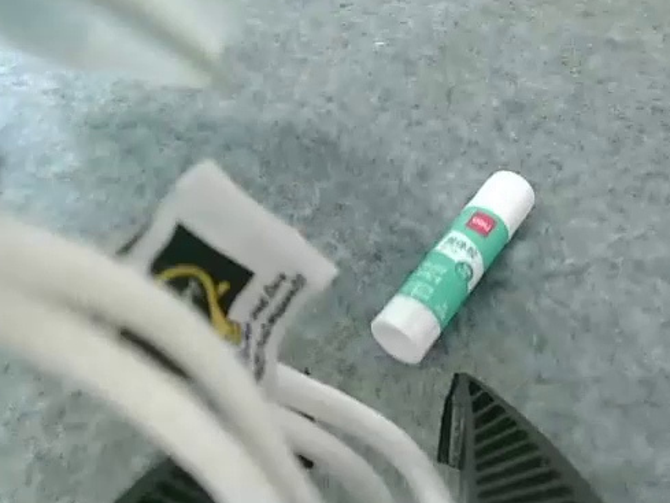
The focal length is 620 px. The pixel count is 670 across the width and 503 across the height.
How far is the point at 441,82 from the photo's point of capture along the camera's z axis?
286 mm

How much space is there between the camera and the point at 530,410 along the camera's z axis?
193mm

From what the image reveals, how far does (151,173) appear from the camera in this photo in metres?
0.264

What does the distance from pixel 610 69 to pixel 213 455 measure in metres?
0.272

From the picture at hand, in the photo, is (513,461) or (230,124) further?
(230,124)

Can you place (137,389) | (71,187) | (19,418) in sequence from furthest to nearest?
1. (71,187)
2. (19,418)
3. (137,389)

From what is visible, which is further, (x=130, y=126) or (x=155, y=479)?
(x=130, y=126)

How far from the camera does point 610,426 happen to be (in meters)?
0.187

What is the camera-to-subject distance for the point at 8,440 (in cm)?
19.8

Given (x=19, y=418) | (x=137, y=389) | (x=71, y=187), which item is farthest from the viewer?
(x=71, y=187)

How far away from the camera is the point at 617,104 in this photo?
271mm

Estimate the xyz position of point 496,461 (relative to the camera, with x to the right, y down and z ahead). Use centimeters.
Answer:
(2.6, 3.4, 9.7)

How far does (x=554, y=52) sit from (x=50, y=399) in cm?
26.0

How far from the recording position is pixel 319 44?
30.9cm

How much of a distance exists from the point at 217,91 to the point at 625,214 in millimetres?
187

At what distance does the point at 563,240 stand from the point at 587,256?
0.035ft

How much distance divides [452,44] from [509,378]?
0.176m

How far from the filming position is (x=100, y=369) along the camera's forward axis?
0.081 metres

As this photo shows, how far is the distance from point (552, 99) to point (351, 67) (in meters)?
0.094

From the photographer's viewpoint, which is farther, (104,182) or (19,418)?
(104,182)

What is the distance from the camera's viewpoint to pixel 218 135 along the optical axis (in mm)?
276

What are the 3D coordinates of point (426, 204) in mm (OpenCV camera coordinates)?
(36, -19, 244)

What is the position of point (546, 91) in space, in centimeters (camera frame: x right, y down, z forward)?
(9.6, -7.3, 27.9)
